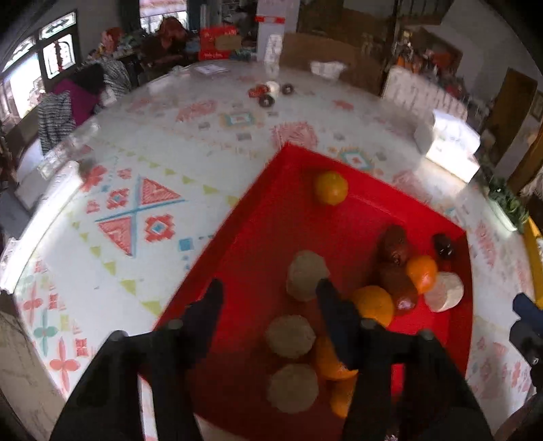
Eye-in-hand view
Measure the red tray seen at (258, 217) to the surface at (283, 86), straight line. Answer in centimeters. Round it. Leave out the unit. -> 33
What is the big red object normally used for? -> Holding or carrying items
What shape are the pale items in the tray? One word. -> Round
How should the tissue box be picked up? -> Grip it gently by its sides so the cardboard isn't crushed.
